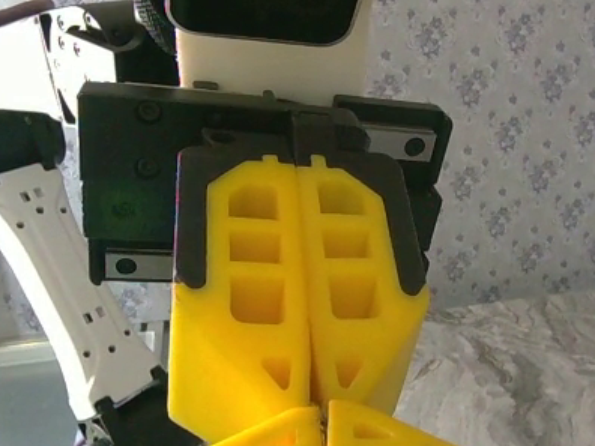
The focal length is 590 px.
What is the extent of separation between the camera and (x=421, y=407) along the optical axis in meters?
0.63

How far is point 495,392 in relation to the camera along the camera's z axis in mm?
646

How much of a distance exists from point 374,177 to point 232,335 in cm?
5.1

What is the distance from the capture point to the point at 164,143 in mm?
148

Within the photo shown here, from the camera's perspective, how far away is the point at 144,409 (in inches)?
17.68

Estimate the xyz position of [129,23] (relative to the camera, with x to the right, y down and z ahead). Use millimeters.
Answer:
(-78, -93, 272)

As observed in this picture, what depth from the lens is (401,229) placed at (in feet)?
0.41

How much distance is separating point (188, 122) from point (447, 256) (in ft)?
2.40

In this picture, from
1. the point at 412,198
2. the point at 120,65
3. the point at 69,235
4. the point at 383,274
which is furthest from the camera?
the point at 69,235

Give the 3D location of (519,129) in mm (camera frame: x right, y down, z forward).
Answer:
(295, -124, 768)

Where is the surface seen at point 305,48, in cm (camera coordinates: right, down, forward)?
(0.2, -4.6, 15.4)

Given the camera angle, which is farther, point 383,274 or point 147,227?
point 147,227

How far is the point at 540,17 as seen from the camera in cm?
70.9

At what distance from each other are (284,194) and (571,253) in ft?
2.79

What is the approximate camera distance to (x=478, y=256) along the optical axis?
84.3 cm

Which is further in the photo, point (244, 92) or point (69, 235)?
point (69, 235)

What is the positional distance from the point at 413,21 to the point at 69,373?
1.729 ft

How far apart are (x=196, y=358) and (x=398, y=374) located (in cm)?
3.9

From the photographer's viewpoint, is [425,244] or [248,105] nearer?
[248,105]

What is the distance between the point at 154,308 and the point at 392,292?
0.71 metres

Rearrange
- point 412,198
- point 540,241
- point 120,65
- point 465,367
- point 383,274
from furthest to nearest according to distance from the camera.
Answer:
point 540,241
point 465,367
point 120,65
point 412,198
point 383,274

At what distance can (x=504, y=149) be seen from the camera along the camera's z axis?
777 mm

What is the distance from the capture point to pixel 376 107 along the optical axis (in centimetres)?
16.6
